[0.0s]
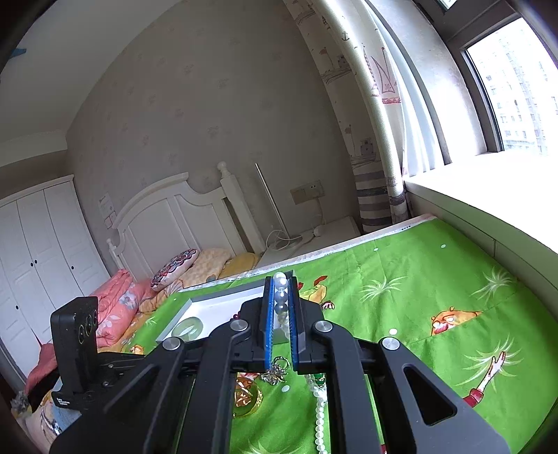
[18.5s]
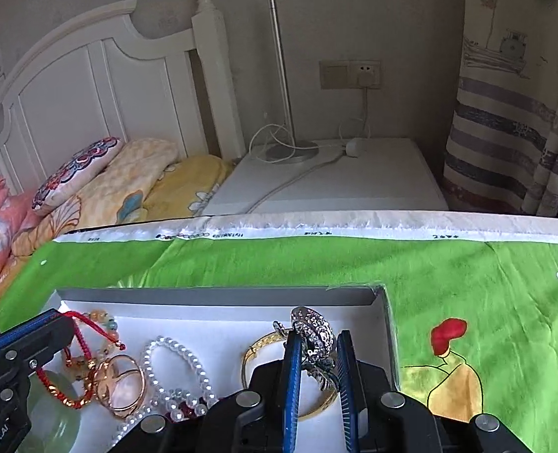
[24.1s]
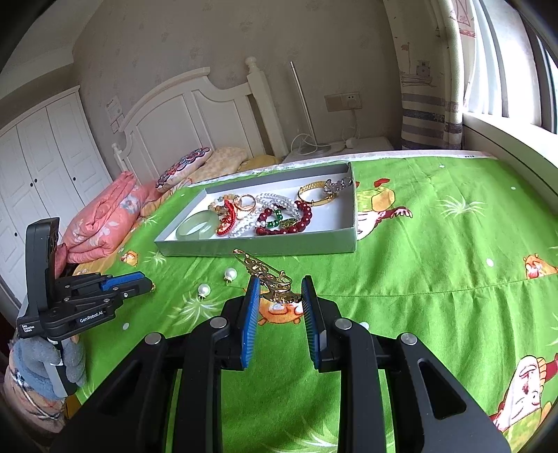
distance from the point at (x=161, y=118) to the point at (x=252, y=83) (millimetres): 712
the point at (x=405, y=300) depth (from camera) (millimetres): 147
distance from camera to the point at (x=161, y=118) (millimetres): 1149
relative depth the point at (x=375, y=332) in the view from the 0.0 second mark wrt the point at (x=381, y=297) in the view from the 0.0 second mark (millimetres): -52
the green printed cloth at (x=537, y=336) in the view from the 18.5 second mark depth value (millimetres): 142
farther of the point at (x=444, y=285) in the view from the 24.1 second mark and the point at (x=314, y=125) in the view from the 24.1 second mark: point at (x=314, y=125) in the view from the 24.1 second mark
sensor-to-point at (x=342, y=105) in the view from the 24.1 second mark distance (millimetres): 900
